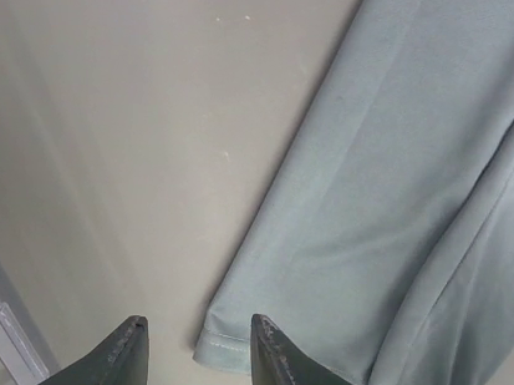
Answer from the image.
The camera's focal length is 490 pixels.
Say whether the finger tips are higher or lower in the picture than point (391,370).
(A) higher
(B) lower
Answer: A
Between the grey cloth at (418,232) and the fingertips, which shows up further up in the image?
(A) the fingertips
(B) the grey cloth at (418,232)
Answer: B
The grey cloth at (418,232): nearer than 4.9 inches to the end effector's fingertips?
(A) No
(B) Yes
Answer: A
